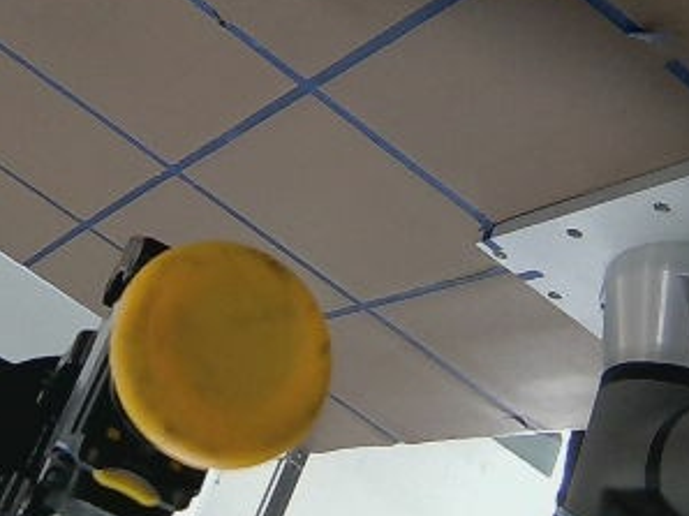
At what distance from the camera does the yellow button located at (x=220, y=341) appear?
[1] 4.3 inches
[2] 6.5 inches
[2]
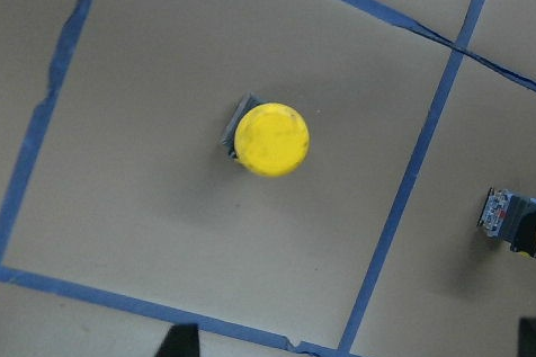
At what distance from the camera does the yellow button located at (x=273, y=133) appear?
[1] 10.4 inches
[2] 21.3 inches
[1]
